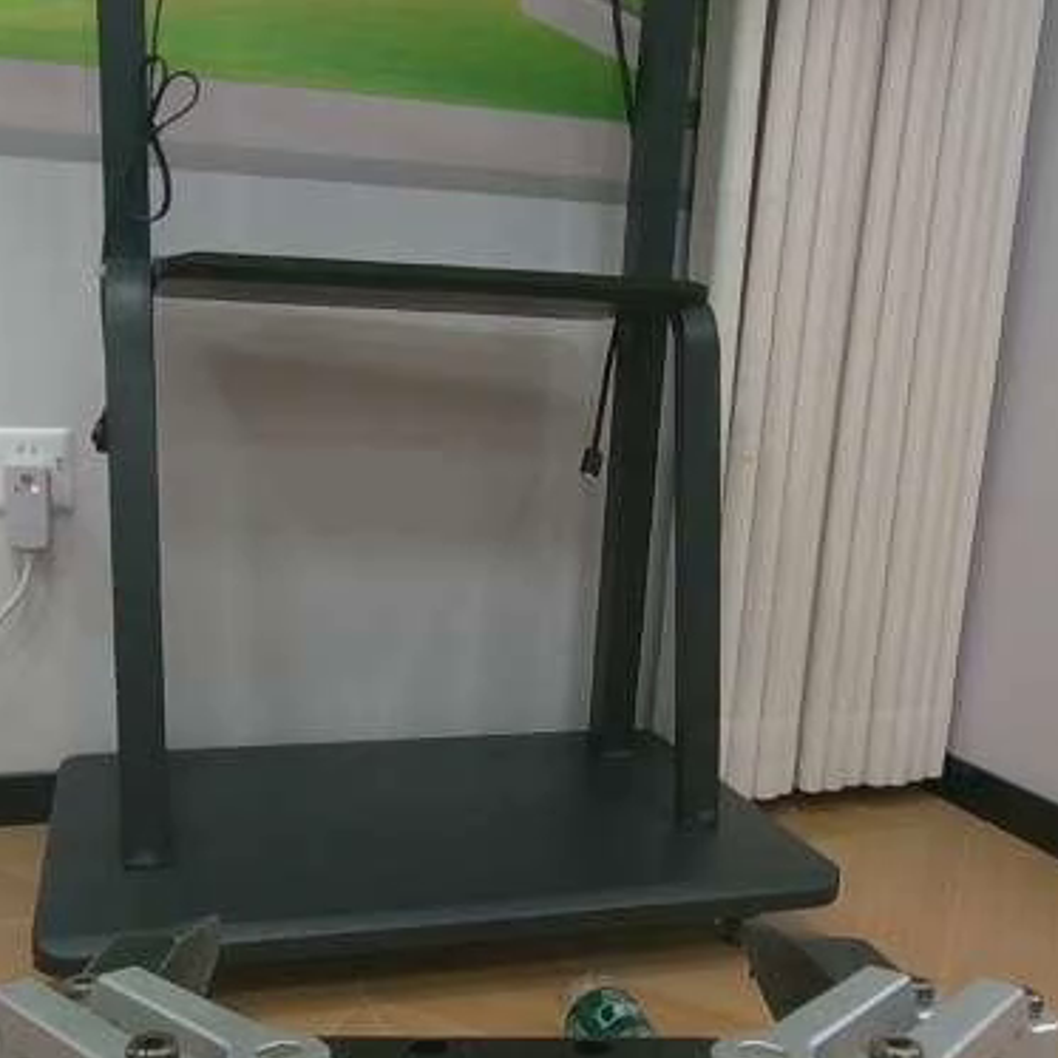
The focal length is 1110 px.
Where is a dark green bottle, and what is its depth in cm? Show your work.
Position in the image: (605, 1014)
Edge pixels: (565, 1015), (645, 1015)
Span in the image = 645 - 565 = 80 px
True span ~ 5.8 cm
Distance = focal length * true span / span in the image = 1110 * 5.8 / 80 = 80.5 cm
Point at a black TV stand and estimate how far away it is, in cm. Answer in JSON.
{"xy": [415, 838], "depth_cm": 103.5}
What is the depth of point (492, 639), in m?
1.341
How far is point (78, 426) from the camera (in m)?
1.140
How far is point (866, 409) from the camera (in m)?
1.227
